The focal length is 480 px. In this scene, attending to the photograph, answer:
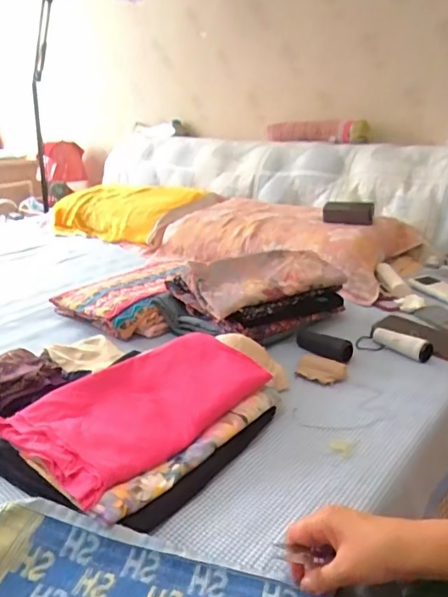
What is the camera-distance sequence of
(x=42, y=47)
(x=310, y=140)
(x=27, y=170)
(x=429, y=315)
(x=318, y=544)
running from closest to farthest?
(x=318, y=544) → (x=429, y=315) → (x=310, y=140) → (x=42, y=47) → (x=27, y=170)

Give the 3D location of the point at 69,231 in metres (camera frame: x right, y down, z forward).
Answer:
(-0.562, -0.245, 1.742)

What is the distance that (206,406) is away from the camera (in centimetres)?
65.8

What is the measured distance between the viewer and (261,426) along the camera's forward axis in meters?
0.664

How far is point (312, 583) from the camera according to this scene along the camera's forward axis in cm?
44.2

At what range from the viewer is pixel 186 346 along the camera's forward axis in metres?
0.727

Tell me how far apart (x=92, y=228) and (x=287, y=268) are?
98.2 centimetres

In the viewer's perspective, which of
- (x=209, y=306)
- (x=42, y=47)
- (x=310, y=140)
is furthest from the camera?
(x=42, y=47)

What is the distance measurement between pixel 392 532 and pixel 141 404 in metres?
0.348

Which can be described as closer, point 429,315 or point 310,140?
point 429,315

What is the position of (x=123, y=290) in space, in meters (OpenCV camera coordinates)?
(-0.215, -0.017, 1.028)

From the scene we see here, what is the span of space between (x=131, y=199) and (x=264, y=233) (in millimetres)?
573

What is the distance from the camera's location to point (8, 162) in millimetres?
2610

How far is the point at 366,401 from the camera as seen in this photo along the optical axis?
74.2 cm

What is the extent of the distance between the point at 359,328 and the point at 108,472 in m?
0.647

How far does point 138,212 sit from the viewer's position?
1640 millimetres

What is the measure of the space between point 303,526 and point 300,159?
130.7cm

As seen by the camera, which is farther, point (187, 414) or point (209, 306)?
point (209, 306)

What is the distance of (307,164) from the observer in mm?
1543

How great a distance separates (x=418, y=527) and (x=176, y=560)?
226 mm

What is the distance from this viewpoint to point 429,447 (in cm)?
70.2

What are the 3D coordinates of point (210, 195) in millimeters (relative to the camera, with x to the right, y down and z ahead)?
(-47, -366, 1703)

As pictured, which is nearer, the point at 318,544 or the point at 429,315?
the point at 318,544
